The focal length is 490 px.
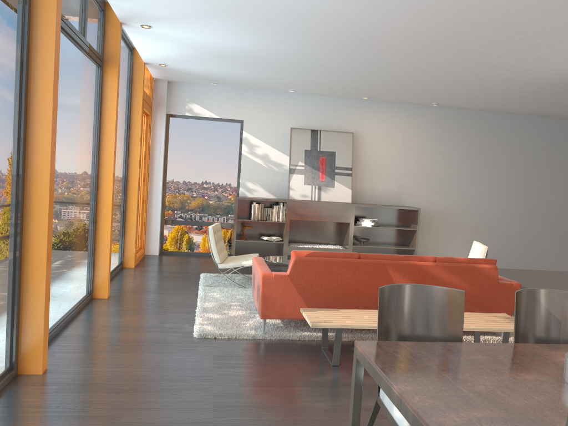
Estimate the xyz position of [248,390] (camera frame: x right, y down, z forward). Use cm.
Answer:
(-25, 128, 346)

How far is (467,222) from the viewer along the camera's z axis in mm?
9916

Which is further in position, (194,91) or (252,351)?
(194,91)

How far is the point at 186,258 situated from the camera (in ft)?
29.0

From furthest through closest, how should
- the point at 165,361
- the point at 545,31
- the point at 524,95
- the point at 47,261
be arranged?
1. the point at 524,95
2. the point at 545,31
3. the point at 165,361
4. the point at 47,261

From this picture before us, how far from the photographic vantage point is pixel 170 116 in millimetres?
8993

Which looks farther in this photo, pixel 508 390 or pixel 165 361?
pixel 165 361

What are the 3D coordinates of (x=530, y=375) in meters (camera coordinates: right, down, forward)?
(1.07, 0.72, 2.13)

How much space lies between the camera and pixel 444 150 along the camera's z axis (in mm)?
9749

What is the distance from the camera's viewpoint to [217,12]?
499cm

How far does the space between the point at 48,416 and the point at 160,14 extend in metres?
3.96

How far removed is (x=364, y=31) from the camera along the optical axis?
529cm

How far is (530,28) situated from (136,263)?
6.28 meters

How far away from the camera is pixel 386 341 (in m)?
2.47

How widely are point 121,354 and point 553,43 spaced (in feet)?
17.4

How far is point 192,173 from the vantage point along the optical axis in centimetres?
915

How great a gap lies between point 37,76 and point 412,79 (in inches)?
219

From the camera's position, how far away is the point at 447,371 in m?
2.12

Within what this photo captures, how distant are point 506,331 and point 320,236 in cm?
481

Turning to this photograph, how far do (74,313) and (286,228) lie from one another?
440cm

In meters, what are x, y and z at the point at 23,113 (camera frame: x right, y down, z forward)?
(-1.76, -0.64, 3.32)

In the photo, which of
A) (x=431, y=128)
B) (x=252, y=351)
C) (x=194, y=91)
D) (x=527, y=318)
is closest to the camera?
(x=527, y=318)

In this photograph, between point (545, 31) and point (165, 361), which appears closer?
point (165, 361)
